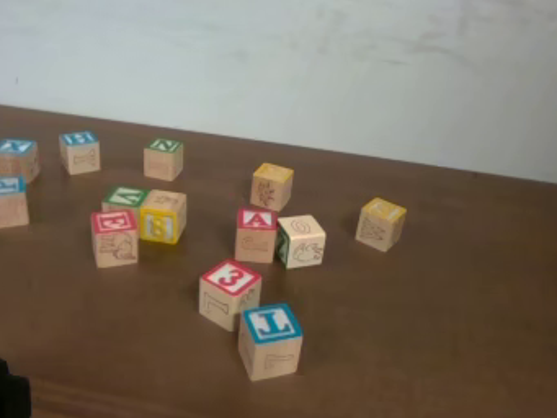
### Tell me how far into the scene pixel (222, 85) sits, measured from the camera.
The camera is 60.2 centimeters from pixel (222, 85).

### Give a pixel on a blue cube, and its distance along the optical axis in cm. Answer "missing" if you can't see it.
(270, 338), 30.5 centimeters

